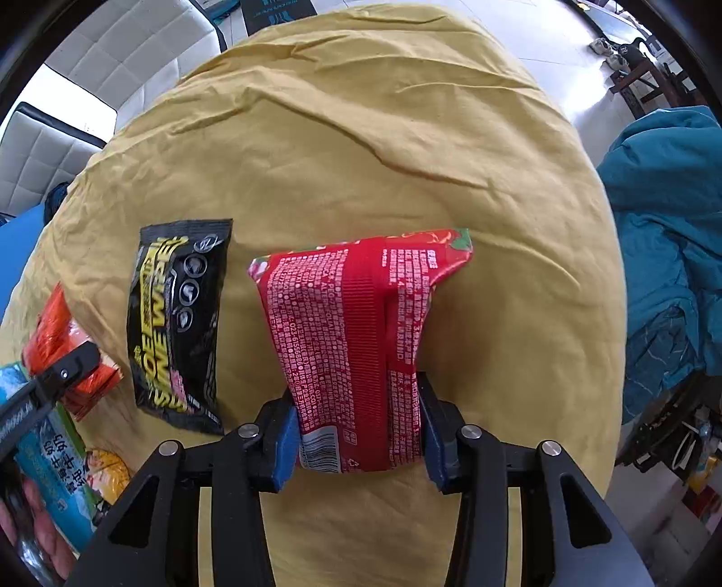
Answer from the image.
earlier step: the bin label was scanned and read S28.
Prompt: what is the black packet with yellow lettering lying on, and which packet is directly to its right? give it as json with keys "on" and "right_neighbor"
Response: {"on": "yellow cloth", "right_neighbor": "red packet"}

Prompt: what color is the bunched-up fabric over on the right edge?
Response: it's teal blue.

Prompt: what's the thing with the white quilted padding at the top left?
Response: it looks like a chair with quilted white upholstery.

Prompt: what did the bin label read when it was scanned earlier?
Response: it read S28

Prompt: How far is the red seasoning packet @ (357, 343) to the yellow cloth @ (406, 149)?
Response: approximately 8.8 cm

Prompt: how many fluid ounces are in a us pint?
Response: there are 16 us fluid ounces in a us pint.

